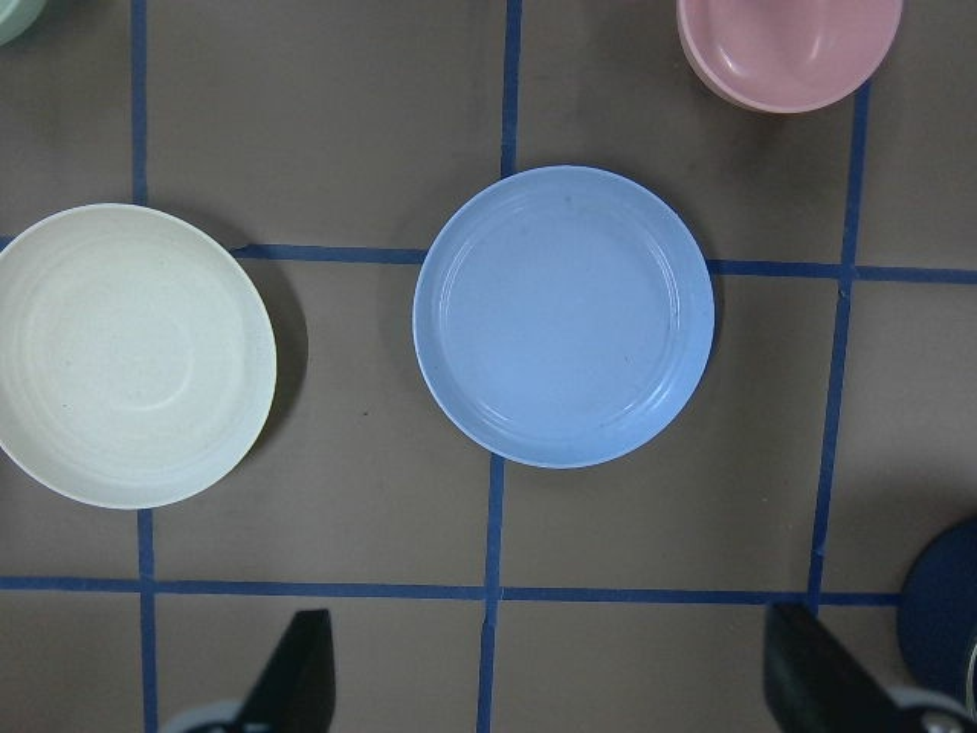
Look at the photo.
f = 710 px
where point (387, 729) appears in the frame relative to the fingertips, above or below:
below
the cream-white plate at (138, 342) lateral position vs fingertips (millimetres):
left by 255
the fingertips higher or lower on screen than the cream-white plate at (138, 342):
lower
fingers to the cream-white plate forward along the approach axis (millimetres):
329
